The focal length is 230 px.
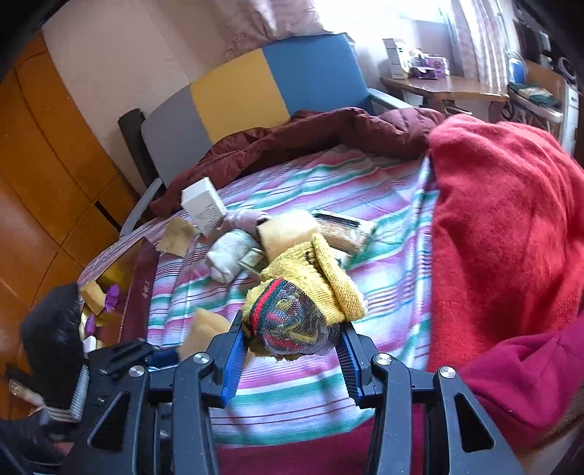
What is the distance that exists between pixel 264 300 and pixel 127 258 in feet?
1.642

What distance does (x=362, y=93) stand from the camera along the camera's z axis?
0.744 metres

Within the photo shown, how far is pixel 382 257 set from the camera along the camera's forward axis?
25.1 cm

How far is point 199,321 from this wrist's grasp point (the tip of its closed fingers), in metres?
0.092

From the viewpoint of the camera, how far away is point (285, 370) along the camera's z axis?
0.668ft

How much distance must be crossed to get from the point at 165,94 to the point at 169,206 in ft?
3.242

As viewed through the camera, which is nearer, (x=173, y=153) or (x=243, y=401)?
(x=243, y=401)

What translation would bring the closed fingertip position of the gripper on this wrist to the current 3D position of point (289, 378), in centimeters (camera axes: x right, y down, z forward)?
(-0.3, 8.2, 6.8)

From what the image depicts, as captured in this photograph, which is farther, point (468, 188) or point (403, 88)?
point (403, 88)

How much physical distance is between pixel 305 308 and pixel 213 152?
603mm

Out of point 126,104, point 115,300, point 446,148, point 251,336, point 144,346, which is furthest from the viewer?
point 126,104

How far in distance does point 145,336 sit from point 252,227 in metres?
0.249

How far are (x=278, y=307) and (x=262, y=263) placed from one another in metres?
0.177

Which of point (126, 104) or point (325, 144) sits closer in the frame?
point (325, 144)

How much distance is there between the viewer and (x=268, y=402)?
186 millimetres

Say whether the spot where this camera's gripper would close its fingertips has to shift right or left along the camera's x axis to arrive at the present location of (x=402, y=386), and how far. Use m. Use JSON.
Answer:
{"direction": "right", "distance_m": 0.036}

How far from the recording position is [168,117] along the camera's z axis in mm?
829

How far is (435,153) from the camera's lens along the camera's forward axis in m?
0.257

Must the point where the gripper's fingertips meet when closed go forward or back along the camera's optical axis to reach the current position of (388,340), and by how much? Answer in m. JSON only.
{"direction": "forward", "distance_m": 0.059}

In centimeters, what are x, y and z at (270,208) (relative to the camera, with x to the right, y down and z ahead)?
(-3.7, -8.4, 38.9)

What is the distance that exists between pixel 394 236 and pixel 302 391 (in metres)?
0.211

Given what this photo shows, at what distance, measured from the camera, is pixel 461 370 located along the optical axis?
4.96 inches

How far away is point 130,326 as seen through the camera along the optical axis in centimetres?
26.5

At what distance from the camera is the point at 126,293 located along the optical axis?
1.349ft

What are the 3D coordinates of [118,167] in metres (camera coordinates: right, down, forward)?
(-1.260, -0.650, 1.185)

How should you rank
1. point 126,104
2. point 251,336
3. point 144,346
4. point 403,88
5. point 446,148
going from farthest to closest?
point 126,104 > point 403,88 > point 446,148 > point 144,346 > point 251,336

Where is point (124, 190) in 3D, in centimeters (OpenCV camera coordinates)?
(-119.1, -46.9, 123.1)
